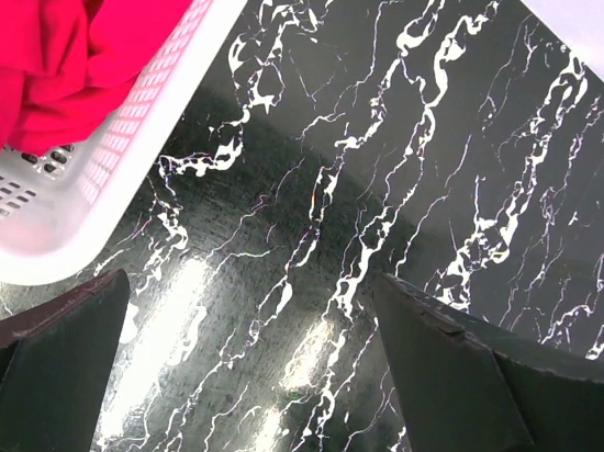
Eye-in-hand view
**Question:** Identify whether the crimson fabric located at [24, 49] is left or right of the gripper in the image.
**Answer:** With respect to the fingers, the crimson fabric located at [24, 49] is located on the left.

**Question:** please estimate depth for the crimson fabric located at [24, 49]
(in cm) A rough figure will do.
**Answer:** The camera is separated from the crimson fabric located at [24, 49] by 22 cm.

